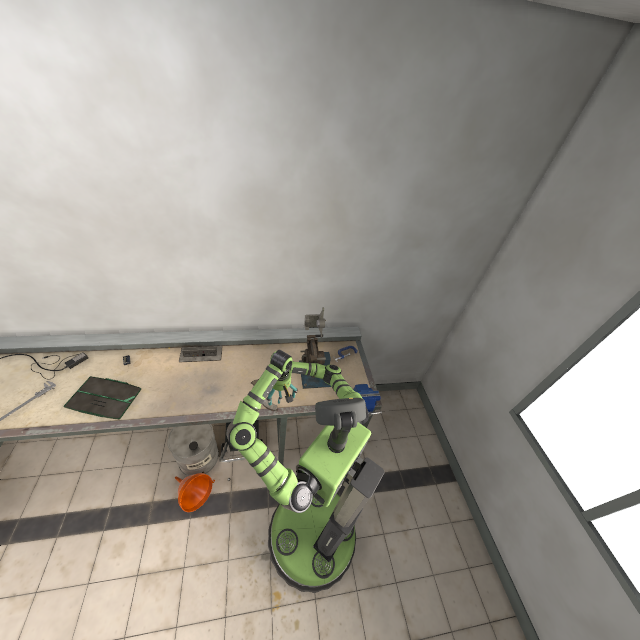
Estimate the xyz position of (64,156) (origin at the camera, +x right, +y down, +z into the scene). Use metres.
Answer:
(-1.080, -0.691, 1.284)

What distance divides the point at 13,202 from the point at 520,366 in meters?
2.786

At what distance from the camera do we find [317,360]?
1740 millimetres

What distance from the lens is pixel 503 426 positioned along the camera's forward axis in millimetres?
2006

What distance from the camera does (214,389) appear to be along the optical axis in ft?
5.994

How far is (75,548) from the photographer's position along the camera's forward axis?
191.5cm

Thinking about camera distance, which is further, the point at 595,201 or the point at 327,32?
the point at 595,201

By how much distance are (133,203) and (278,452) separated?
6.095 feet

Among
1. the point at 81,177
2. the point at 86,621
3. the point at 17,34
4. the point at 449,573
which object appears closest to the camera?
the point at 17,34

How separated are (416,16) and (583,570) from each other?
8.568 ft

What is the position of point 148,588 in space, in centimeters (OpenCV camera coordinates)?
(-103.0, 161.3, 182.4)

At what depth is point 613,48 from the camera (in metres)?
1.315

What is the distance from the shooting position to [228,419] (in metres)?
1.714

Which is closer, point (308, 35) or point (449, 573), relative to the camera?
point (308, 35)

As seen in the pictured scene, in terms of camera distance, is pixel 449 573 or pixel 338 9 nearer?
pixel 338 9

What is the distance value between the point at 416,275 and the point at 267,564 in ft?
7.000

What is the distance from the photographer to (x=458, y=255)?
198.6 centimetres

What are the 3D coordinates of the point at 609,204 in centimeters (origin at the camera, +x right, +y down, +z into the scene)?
(130.7, -52.1, 137.0)

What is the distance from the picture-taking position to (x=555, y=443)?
164.5 centimetres

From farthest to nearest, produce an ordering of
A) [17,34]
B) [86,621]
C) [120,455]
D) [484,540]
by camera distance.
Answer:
[120,455], [484,540], [86,621], [17,34]

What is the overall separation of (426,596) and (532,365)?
5.306ft

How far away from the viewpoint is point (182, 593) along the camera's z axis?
1.825 metres

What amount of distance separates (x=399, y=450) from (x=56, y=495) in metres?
2.566
